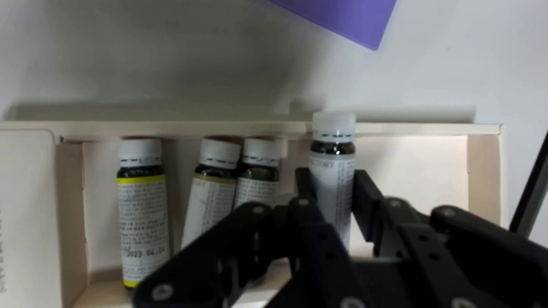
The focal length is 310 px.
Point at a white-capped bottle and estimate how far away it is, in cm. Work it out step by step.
Location: (332, 166)
Edge pixels: (311, 179), (352, 182)
Size in the image = √((352 - 311)² + (182 - 179)²) = 41 px
Real size ≈ 2.0 cm
Depth = focal length · real size / size in the image = 310 · 2.0 / 41 = 15.1 cm
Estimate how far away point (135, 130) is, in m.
0.156
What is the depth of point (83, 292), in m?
0.167
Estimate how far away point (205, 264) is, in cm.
9.1
